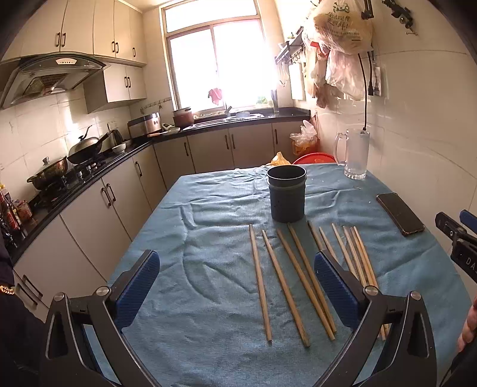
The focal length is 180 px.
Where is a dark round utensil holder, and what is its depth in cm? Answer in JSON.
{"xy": [286, 193], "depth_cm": 34.1}
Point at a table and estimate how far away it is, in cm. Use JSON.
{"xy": [208, 342], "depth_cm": 18.0}
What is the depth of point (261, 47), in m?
1.542
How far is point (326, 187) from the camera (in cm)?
47.4
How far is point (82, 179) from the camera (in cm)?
81.6
